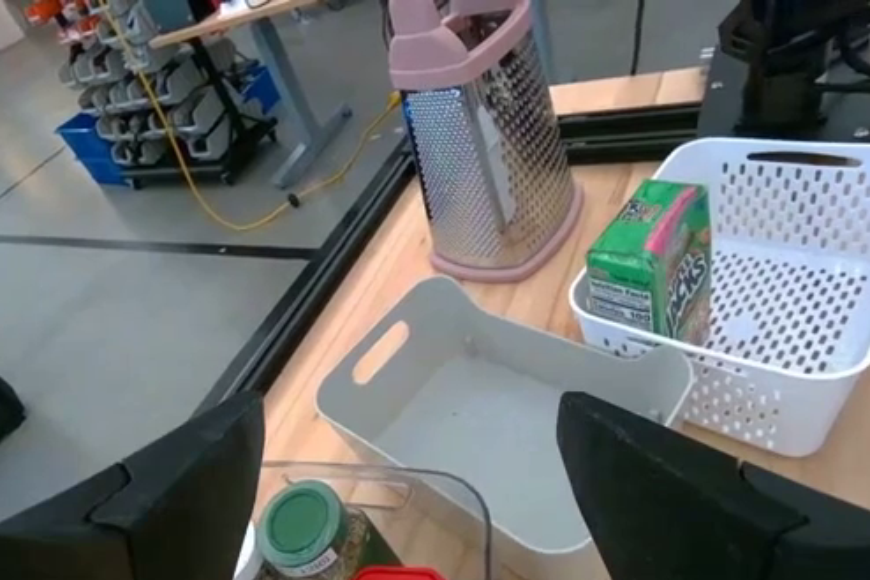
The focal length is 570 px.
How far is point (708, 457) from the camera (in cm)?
7.5
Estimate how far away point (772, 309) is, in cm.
39.0
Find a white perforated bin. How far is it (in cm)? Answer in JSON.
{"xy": [782, 265], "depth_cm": 41.1}
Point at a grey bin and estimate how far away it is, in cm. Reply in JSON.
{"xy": [465, 406], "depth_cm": 42.7}
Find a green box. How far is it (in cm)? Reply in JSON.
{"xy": [650, 256], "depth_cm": 30.2}
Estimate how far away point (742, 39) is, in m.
0.463
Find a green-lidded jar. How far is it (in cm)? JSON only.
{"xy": [303, 527], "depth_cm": 27.4}
